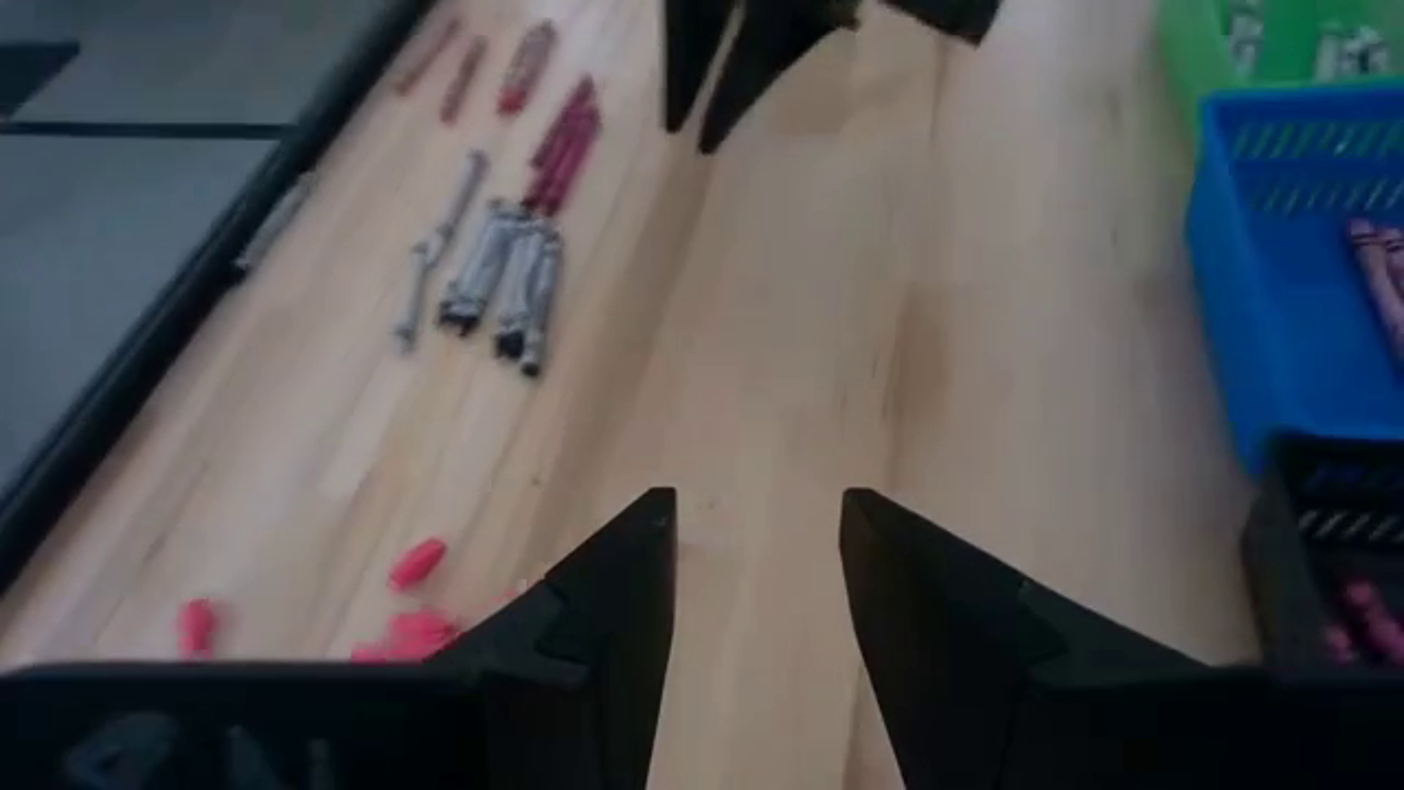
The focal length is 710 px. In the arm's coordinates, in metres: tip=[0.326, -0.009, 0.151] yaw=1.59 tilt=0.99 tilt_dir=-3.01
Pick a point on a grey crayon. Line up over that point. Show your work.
Grey crayon: pixel (549, 264)
Spot straight below the gripper: (819, 735)
Error right in the image ≈ -0.118 m
Error up in the image ≈ 0.224 m
Image right, in the arm's axes = (cos(yaw), sin(yaw)) = (cos(1.59), sin(1.59)) = (-0.019, 1.000)
Image up, in the arm's axes = (-sin(yaw), cos(yaw)) = (-1.000, -0.019)
Move = error right × image right + error up × image up = -0.118 × (-0.019, 1.000) + 0.224 × (-1.000, -0.019) = (-0.222, -0.122) m
Target = tip + move = (0.326, -0.009) + (-0.222, -0.122) = (0.104, -0.131) m
Length of the move = √((-0.222)² + (-0.122)²) = 0.253 m
Already lined up (within 0.02 m)? 0.253 ≥ 0.02, so no
